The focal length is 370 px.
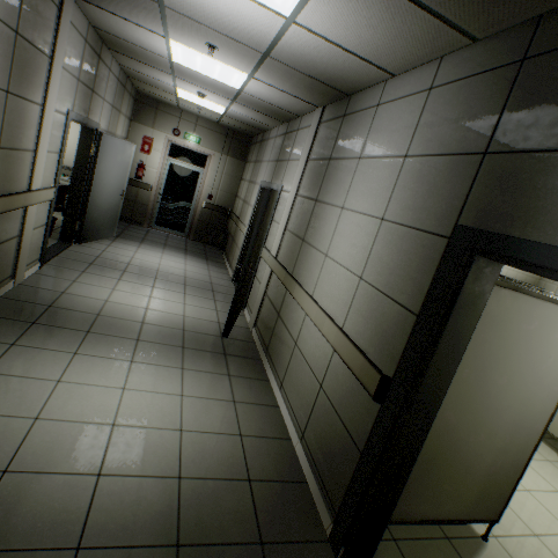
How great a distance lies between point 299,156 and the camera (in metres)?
5.48

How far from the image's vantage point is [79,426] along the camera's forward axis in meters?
2.82

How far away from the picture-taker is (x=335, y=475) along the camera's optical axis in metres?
2.58

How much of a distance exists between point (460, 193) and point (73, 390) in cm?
326

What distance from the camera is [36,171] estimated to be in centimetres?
447

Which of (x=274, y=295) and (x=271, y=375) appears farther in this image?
(x=274, y=295)

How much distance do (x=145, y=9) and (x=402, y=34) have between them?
270 cm

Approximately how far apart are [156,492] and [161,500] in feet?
0.23

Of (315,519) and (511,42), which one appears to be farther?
(315,519)

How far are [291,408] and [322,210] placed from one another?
210 cm

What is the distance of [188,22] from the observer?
369cm

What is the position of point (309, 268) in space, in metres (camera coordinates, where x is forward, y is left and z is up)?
(4.01, -0.35, 0.12)

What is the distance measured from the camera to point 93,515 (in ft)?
7.18

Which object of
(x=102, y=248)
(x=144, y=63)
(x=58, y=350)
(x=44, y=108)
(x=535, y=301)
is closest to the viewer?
(x=535, y=301)

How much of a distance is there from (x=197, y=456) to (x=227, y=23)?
12.0 feet

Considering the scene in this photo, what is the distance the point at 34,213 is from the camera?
4.73 metres

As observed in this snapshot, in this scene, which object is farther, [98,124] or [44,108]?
[98,124]

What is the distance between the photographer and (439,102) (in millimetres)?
2459

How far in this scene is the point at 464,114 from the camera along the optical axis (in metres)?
2.18

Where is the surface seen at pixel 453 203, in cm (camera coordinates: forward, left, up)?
(209, -102, 44)

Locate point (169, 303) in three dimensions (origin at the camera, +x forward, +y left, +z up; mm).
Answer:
(5691, 1602, -377)

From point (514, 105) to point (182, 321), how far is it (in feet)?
14.7

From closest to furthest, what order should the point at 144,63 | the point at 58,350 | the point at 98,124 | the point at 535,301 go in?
the point at 535,301 < the point at 58,350 < the point at 144,63 < the point at 98,124
